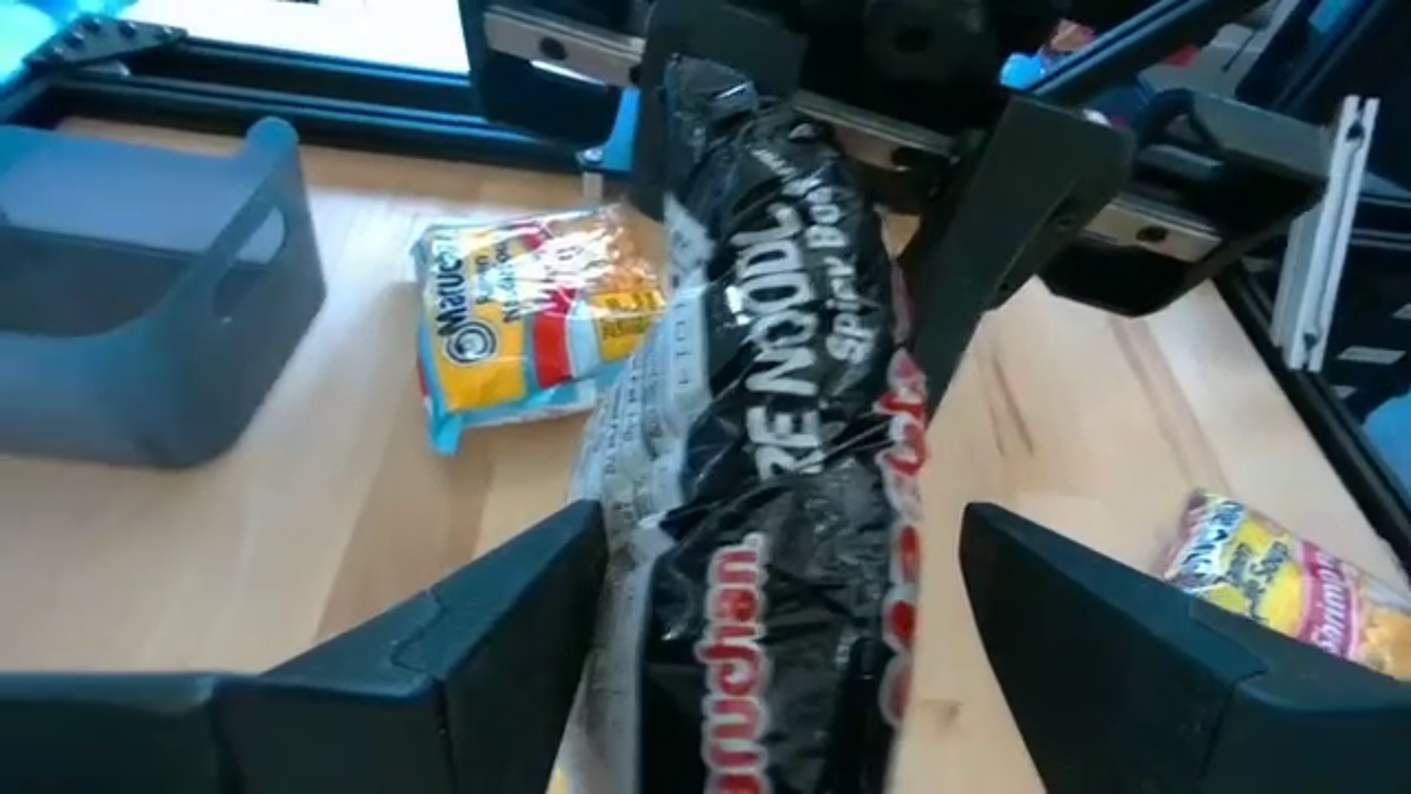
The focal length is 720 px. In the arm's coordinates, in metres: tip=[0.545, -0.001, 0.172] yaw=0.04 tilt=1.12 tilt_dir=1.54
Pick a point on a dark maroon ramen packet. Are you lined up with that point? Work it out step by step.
Dark maroon ramen packet: at (752, 459)
Where the gripper would land if lowered vertically: (778, 529)
Error right in the picture ≈ -0.009 m
Error up in the picture ≈ -0.007 m, ignoring height (the point only appears above the landing spot because of the viewpoint)
Picture right, in the arm's axes = (cos(yaw), sin(yaw)) = (cos(0.04), sin(0.04)) = (0.999, 0.040)
Picture up, in the arm's axes = (-sin(yaw), cos(yaw)) = (-0.040, 0.999)
Move = error right · picture right + error up · picture up = -0.009 · (0.999, 0.040) + (-0.007) · (-0.040, 0.999) = (-0.009, -0.007) m
New position = tip + move = (0.545, -0.001) + (-0.009, -0.007) = (0.536, -0.008) m
Length of the move = √((-0.009)² + (-0.007)²) = 0.011 m
Lined up (within 0.02 m)? 0.011 < 0.02, so yes
